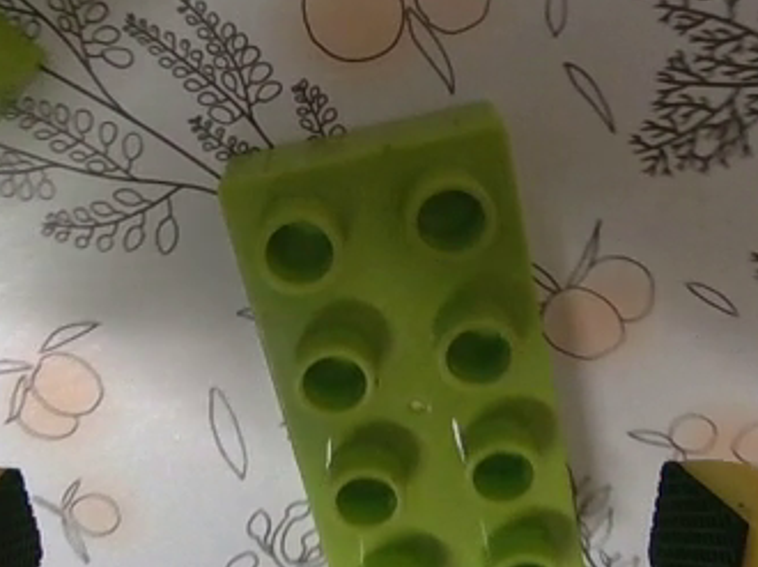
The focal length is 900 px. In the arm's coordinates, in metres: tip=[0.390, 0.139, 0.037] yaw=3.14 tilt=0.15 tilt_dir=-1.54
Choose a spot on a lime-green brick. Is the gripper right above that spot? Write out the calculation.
Lime-green brick: pixel (377, 237)
Where the gripper would land: (345, 457)
Gap right in the picture ≈ 0.004 m
Gap up in the picture ≈ 0.026 m
Picture right, in the arm's axes = (cos(yaw), sin(yaw)) = (cos(3.14), sin(3.14)) = (-1.000, 0.002)
Picture up, in the arm's axes = (-sin(yaw), cos(yaw)) = (-0.002, -1.000)
Move = gap right * picture right + gap up * picture up = 0.004 * (-1.000, 0.002) + 0.026 * (-0.002, -1.000) = (-0.004, -0.026) m
Target = tip + move = (0.390, 0.139) + (-0.004, -0.026) = (0.386, 0.113) m
Distance to move = sqrt((-0.004)^2 + (-0.026)^2) = 0.026 m
Lined up (within 0.02 m)? 0.026 >= 0.02, so no
